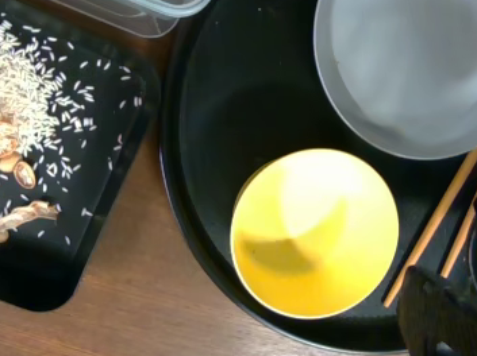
- how far till the fingertips are even with the shallow black tray at (x=24, y=271)
[1] 8.9 centimetres
[2] 17.6 centimetres
- 2
- From the wrist camera, does the shallow black tray at (x=24, y=271) show up left or right of the gripper?
[1] left
[2] right
- 1
